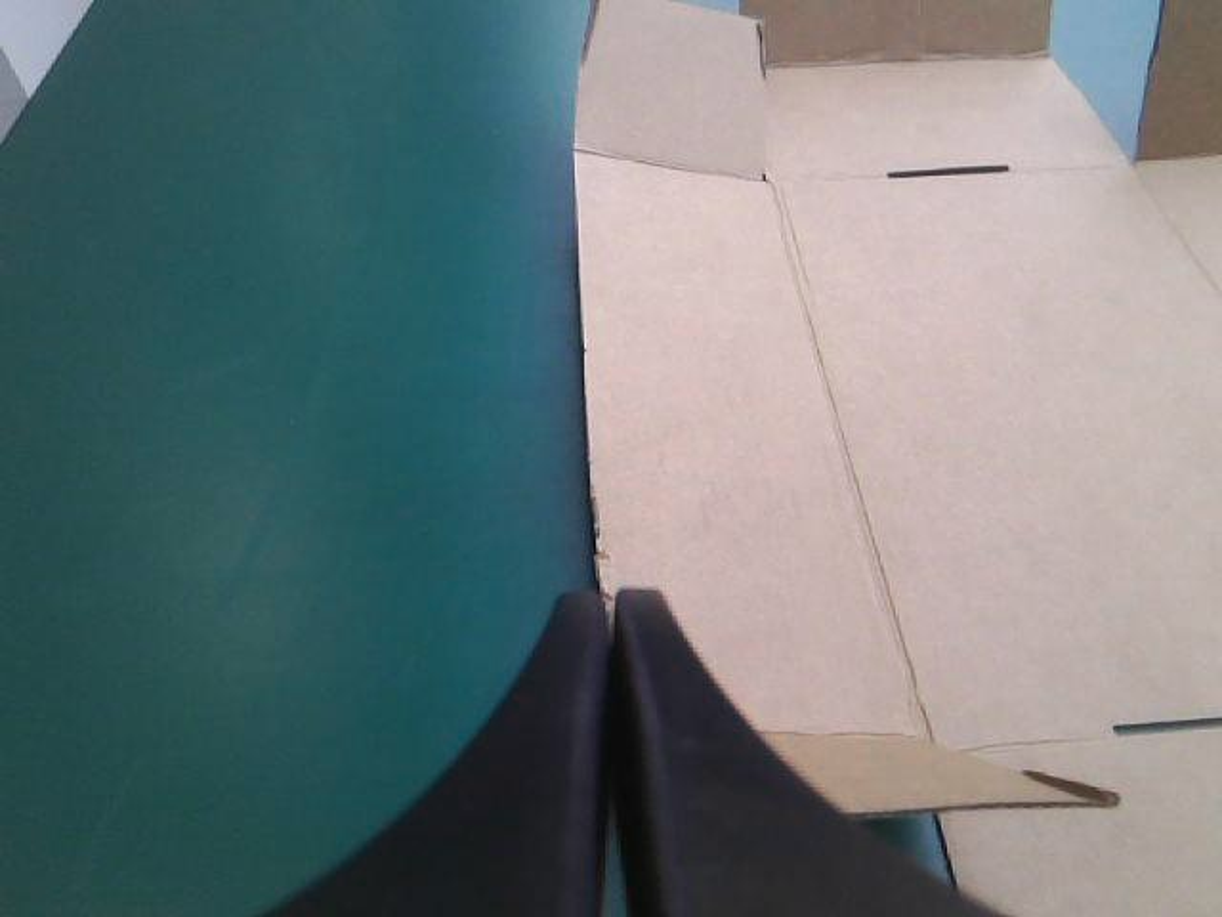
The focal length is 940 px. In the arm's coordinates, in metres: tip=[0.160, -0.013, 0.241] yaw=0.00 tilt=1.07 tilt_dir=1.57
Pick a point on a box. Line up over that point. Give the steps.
Box: at (955, 440)
Going straight down, the gripper lands: below the picture
Offset right in the picture ≈ 0.133 m
Offset up in the picture ≈ 0.173 m
Picture right, in the arm's axes = (cos(yaw), sin(yaw)) = (cos(0.00), sin(0.00)) = (1.000, 0.000)
Picture up, in the arm's axes = (-sin(yaw), cos(yaw)) = (0.000, 1.000)
Move = offset right × picture right + offset up × picture up = 0.133 × (1.000, 0.000) + 0.173 × (0.000, 1.000) = (0.133, 0.173) m
New position = tip + move = (0.160, -0.013) + (0.133, 0.173) = (0.293, 0.160) m
Distance to move = √(0.133² + 0.173²) = 0.218 m
Lined up before the move (within 0.02 m)? 0.218 ≥ 0.02, so no
